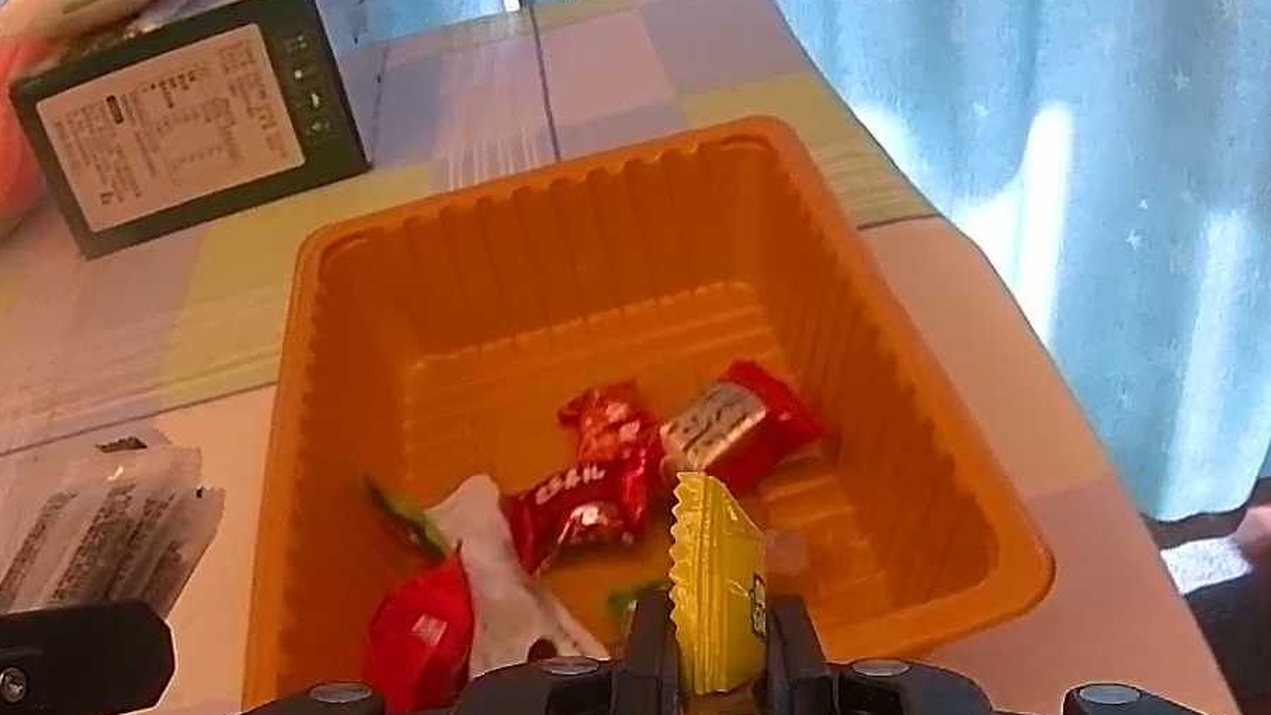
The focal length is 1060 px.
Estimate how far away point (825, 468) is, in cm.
37.5
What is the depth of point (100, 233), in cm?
57.0
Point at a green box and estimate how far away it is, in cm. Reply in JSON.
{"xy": [216, 104], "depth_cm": 54.5}
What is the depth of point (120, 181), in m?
0.56
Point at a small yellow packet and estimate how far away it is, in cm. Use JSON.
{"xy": [716, 541], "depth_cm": 12.8}
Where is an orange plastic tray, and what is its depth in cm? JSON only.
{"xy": [443, 326], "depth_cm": 44.8}
